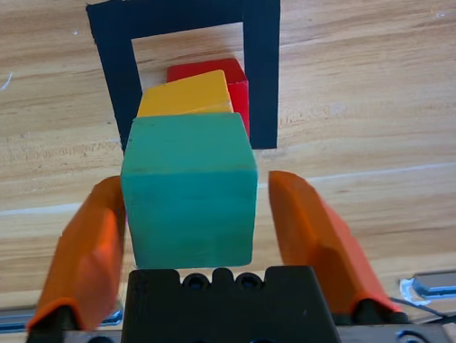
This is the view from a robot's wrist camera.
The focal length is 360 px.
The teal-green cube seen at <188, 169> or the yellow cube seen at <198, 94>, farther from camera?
the yellow cube

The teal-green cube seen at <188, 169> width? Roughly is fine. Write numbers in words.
four centimetres

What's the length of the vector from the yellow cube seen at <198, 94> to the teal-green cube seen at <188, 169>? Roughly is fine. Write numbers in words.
five centimetres

